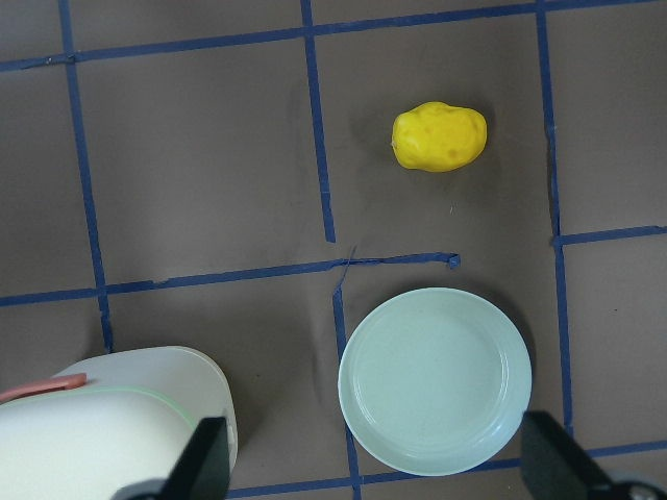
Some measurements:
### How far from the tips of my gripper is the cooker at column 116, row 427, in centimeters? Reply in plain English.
The cooker at column 116, row 427 lies roughly 25.4 centimeters from the fingertips.

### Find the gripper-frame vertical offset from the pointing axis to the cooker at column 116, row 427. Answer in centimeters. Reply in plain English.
The up/down move of the end effector in its own frame that lines it up with the cooker at column 116, row 427 is 8.7 centimeters down.

